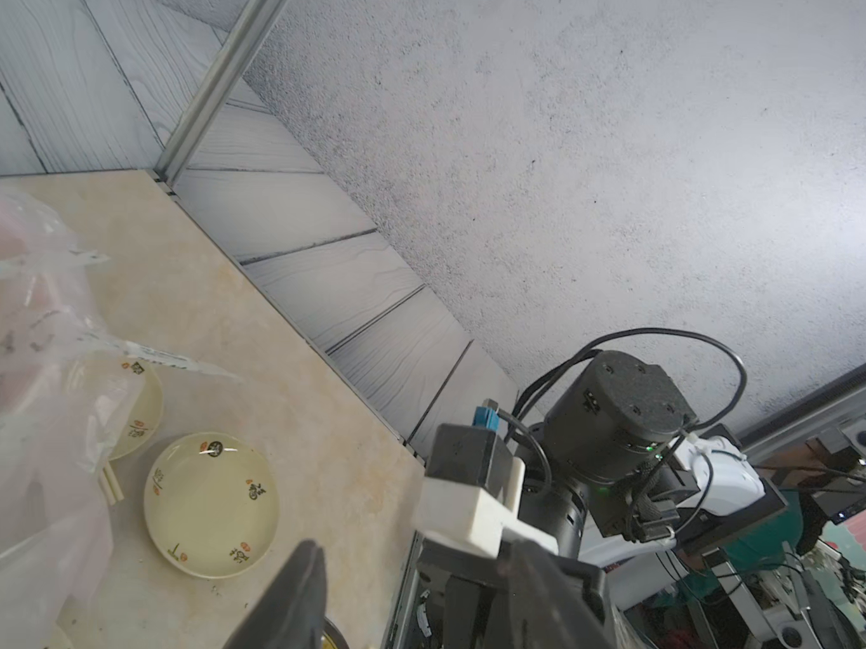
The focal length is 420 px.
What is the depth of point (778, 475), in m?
0.686
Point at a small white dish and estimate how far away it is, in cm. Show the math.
Position in the image: (211, 504)
Edge pixels: (143, 505), (279, 505)
Size in pixels = 279 - 143 = 136 px
Real size: about 14.4 cm
Depth = focal length * real size / size in pixels = 420 * 14.4 / 136 = 44.5 cm
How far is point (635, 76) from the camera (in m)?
0.582
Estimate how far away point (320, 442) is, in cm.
64.3
